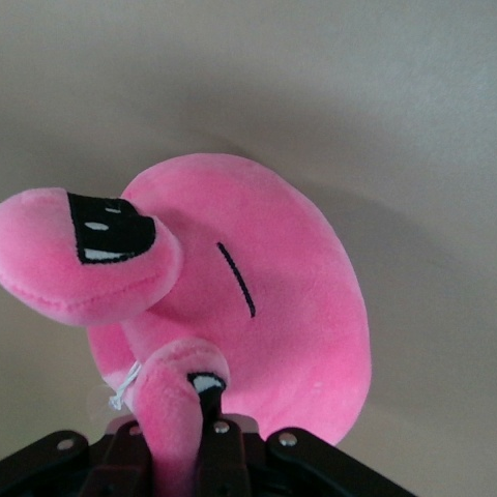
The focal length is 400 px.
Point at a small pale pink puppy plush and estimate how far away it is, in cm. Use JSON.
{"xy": [208, 280], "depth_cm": 16.1}
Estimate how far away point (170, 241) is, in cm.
15.2
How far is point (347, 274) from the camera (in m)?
0.189
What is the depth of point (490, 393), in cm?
34.3
